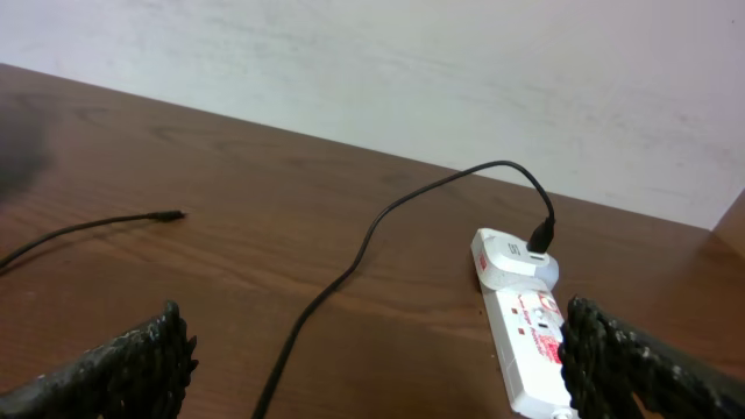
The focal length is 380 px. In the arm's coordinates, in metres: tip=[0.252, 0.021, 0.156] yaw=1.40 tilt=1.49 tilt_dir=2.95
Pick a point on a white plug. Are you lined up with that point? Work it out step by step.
White plug: at (518, 272)
Going straight down, the gripper lands: below the picture
Gap right in the picture ≈ 0.156 m
Gap up in the picture ≈ 0.202 m
Picture right, in the arm's axes = (cos(yaw), sin(yaw)) = (cos(1.40), sin(1.40)) = (0.170, 0.985)
Picture up, in the arm's axes = (-sin(yaw), cos(yaw)) = (-0.985, 0.170)
Move = gap right * picture right + gap up * picture up = 0.156 * (0.170, 0.985) + 0.202 * (-0.985, 0.170) = (-0.172, 0.188) m
Target = tip + move = (0.252, 0.021) + (-0.172, 0.188) = (0.080, 0.209) m
Distance to move = sqrt((-0.172)^2 + 0.188^2) = 0.255 m
Lined up (within 0.02 m)? 0.255 >= 0.02, so no
